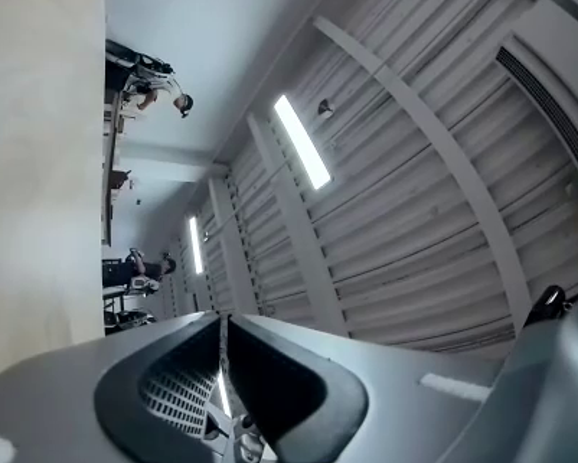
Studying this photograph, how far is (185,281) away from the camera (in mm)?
4497

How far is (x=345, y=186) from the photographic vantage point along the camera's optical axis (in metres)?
2.499

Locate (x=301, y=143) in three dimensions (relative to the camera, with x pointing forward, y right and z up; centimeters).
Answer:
(209.8, 15.6, 86.7)

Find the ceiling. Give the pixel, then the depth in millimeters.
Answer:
(415,131), 1908 millimeters

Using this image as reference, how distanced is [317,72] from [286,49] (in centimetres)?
54.6

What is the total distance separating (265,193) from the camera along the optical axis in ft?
11.370

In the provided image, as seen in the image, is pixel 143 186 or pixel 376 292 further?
pixel 143 186

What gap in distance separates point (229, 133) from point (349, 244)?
2.714 meters

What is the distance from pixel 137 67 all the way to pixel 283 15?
6.290 ft

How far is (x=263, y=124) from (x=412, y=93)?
226.8 cm

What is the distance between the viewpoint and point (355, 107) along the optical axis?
231.4 centimetres

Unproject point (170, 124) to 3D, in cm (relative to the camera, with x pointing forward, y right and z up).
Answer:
(289.0, -184.2, 175.1)

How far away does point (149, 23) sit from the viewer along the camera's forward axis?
1456mm

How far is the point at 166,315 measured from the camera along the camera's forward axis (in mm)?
4490

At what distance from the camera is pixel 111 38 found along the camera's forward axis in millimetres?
1356

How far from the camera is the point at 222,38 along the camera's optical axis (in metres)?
2.023

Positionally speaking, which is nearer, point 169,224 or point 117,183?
point 117,183

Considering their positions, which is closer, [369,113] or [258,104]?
[369,113]
